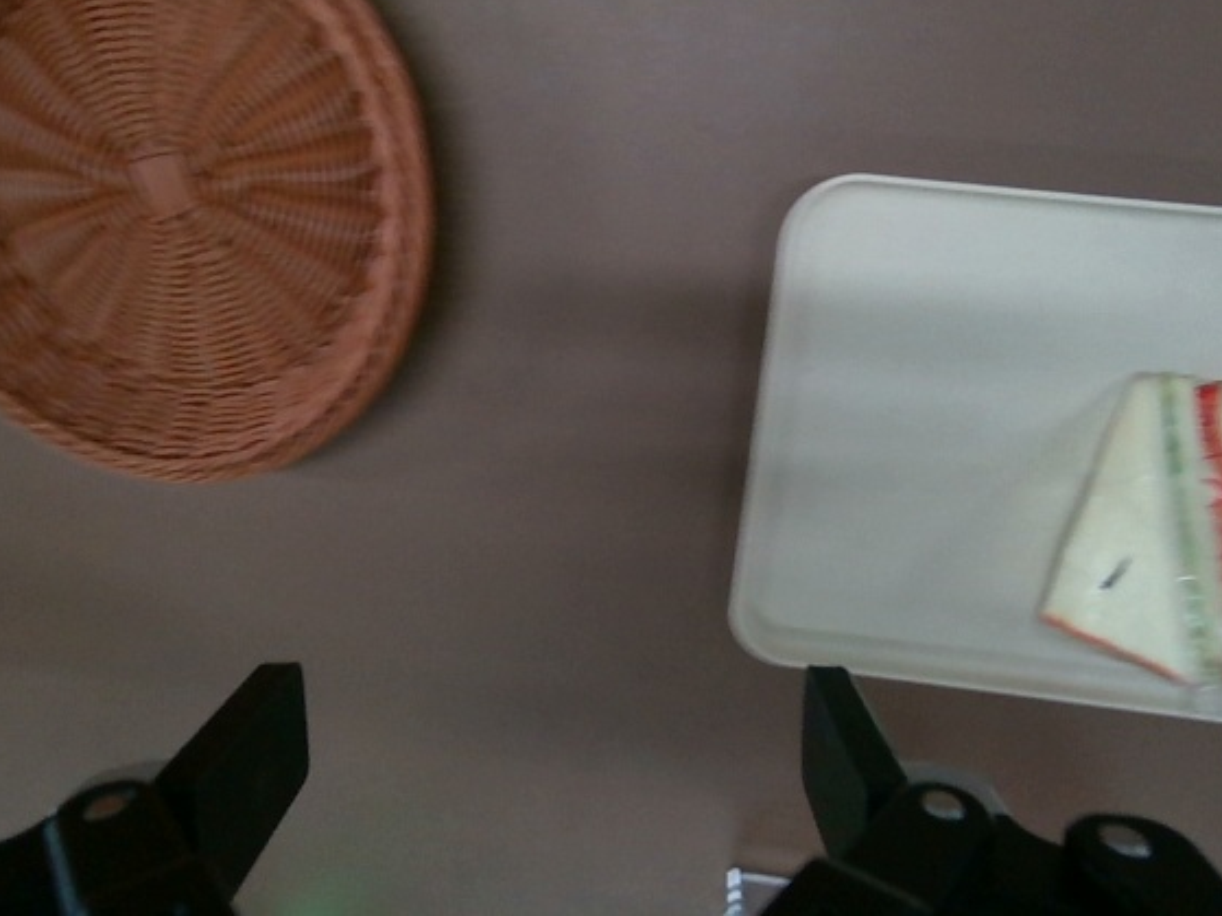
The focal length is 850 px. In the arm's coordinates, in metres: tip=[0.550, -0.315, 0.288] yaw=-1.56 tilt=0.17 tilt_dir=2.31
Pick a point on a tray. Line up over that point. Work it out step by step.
Tray: at (960, 331)
Spot straight below the gripper: (666, 352)
Error right in the picture ≈ 0.144 m
Error up in the picture ≈ 0.013 m
Picture right, in the arm's axes = (cos(yaw), sin(yaw)) = (cos(-1.56), sin(-1.56)) = (0.011, -1.000)
Picture up, in the arm's axes = (-sin(yaw), cos(yaw)) = (1.000, 0.011)
Move = error right × picture right + error up × picture up = 0.144 × (0.011, -1.000) + 0.013 × (1.000, 0.011) = (0.015, -0.144) m
Goal = tip + move = (0.550, -0.315) + (0.015, -0.144) = (0.565, -0.459) m
Length of the move = √(0.015² + (-0.144)²) = 0.145 m
Already lined up (within 0.02 m)? 0.145 ≥ 0.02, so no
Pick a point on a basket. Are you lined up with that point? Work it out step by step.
Basket: at (178, 215)
Spot straight below the gripper: (666, 352)
Error right in the picture ≈ -0.247 m
Error up in the picture ≈ 0.072 m
Picture right, in the arm's axes = (cos(yaw), sin(yaw)) = (cos(-1.56), sin(-1.56)) = (0.011, -1.000)
Picture up, in the arm's axes = (-sin(yaw), cos(yaw)) = (1.000, 0.011)
Move = error right × picture right + error up × picture up = -0.247 × (0.011, -1.000) + 0.072 × (1.000, 0.011) = (0.069, 0.248) m
Goal = tip + move = (0.550, -0.315) + (0.069, 0.248) = (0.619, -0.067) m
Length of the move = √(0.069² + 0.248²) = 0.257 m
Lined up (within 0.02 m)? 0.257 ≥ 0.02, so no
